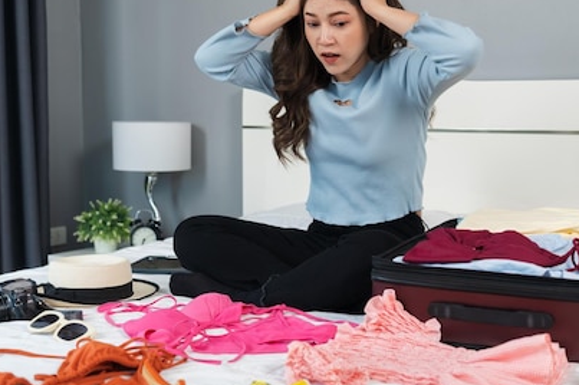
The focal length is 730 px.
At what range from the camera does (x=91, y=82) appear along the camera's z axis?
11.8 feet

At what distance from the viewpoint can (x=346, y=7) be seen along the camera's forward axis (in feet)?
5.55

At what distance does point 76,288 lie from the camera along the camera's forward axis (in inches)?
61.2

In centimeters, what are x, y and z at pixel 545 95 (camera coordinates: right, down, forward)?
(85, -32, 237)

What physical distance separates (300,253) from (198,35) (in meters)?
1.77

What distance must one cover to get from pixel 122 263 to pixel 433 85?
79 centimetres

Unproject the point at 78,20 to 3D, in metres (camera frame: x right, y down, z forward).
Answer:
(-1.01, -0.82, 3.59)

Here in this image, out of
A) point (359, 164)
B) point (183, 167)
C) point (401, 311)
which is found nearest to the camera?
point (401, 311)

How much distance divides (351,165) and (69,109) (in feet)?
7.21

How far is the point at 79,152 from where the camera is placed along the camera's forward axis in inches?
144

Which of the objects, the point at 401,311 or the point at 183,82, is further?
the point at 183,82

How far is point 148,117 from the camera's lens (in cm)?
345

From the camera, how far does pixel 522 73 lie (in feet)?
8.17

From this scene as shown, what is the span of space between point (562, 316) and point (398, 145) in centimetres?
69

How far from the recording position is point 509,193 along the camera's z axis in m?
2.44

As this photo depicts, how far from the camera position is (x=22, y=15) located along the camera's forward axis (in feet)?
9.98

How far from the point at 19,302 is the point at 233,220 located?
537 millimetres

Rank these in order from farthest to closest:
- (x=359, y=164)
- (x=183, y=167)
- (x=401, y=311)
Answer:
(x=183, y=167) → (x=359, y=164) → (x=401, y=311)

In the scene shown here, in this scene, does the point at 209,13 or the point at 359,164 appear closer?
the point at 359,164

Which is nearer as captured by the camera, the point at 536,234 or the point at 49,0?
the point at 536,234

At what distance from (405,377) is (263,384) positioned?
0.21m

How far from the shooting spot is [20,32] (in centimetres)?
305

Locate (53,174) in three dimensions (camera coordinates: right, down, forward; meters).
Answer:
(-1.10, -0.08, 3.55)
